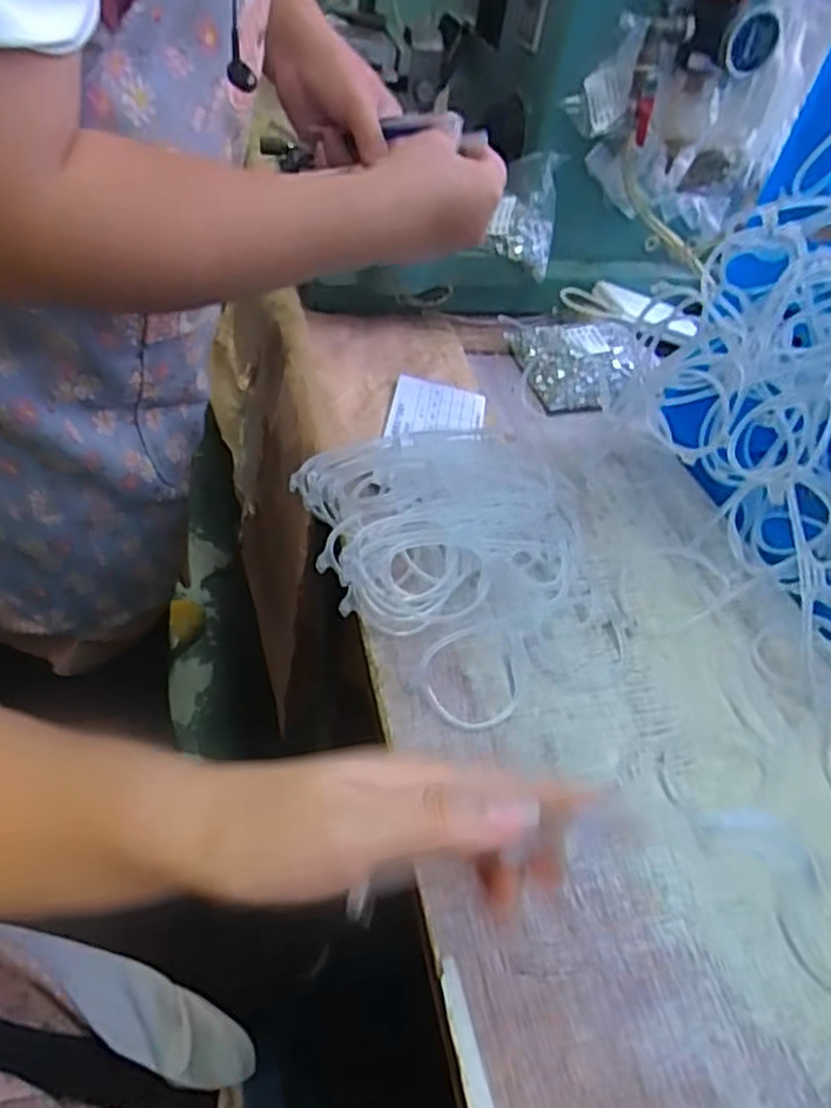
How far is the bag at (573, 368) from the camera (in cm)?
63.6
